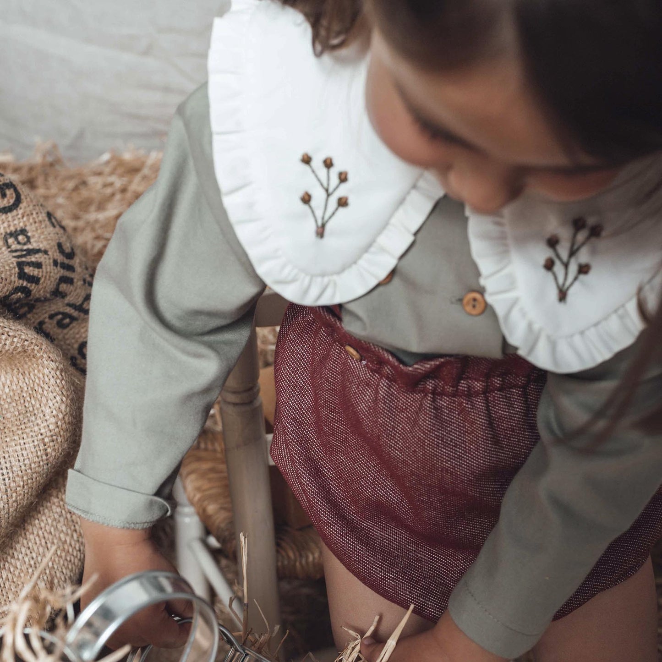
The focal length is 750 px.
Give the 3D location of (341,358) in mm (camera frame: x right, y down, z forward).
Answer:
(8, 21, 565)

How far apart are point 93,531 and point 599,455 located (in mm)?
354

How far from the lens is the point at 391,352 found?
1.72ft

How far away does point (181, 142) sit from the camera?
483mm

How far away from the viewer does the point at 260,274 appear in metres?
0.47

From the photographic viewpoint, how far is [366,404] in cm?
55

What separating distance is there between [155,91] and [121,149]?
0.13 metres

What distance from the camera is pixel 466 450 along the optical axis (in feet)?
1.77

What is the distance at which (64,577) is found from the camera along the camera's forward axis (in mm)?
614

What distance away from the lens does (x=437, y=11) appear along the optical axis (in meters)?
0.30

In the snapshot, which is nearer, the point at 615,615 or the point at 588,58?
the point at 588,58

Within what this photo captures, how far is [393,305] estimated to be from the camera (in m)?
0.49

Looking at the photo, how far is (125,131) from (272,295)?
0.90 meters

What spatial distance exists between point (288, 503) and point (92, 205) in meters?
0.63

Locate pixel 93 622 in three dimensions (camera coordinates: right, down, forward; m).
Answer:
(-0.10, 0.13, 0.33)

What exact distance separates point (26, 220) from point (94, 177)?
2.04 feet

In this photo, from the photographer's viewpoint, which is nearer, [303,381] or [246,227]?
[246,227]

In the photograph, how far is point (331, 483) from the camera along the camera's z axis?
61 centimetres

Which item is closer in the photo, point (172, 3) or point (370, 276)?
point (370, 276)

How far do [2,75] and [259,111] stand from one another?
3.55 feet

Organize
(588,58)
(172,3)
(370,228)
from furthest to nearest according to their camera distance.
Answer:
(172,3), (370,228), (588,58)

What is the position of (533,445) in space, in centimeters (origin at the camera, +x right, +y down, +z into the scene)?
(15, 8, 55)

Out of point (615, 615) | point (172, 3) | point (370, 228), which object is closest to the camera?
point (370, 228)
